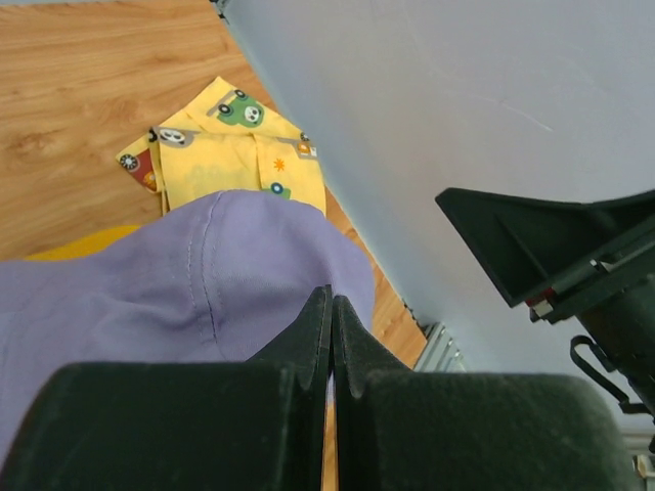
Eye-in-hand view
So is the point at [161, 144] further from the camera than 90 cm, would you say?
No.
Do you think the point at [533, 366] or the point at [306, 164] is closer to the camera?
The point at [306, 164].
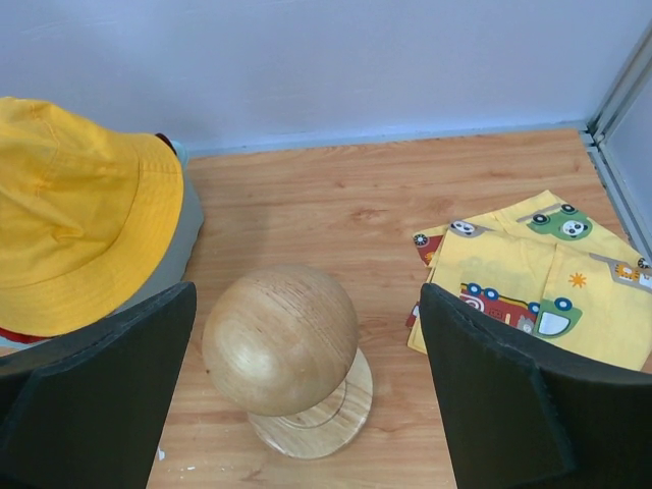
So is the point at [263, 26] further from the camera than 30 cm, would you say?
Yes.
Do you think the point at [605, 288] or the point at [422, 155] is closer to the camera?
The point at [605, 288].
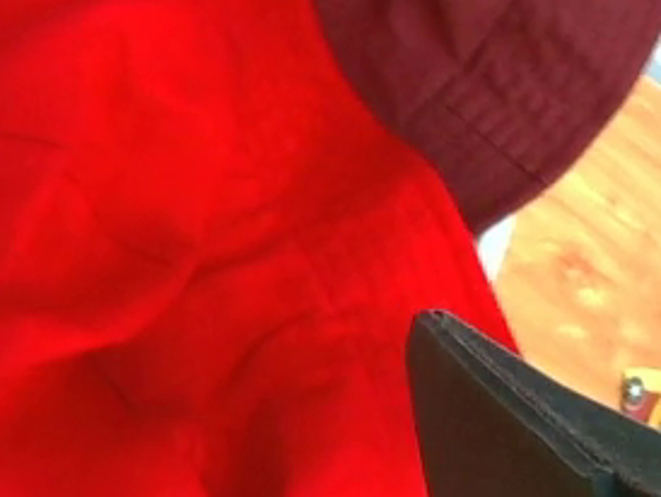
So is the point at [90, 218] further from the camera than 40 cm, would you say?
No.
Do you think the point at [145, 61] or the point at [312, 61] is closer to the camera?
The point at [145, 61].
